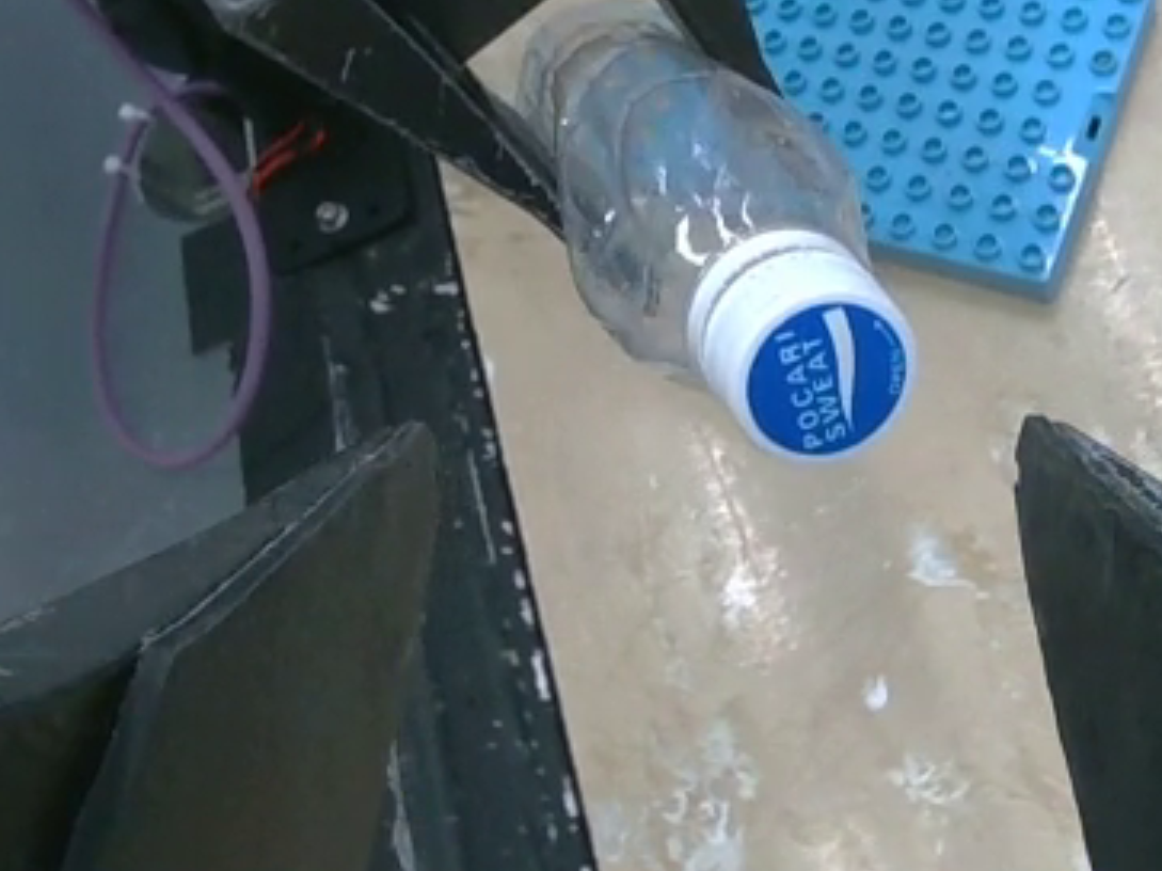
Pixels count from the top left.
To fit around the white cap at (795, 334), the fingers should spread 3.6cm.
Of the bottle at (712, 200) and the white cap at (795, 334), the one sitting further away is the bottle.
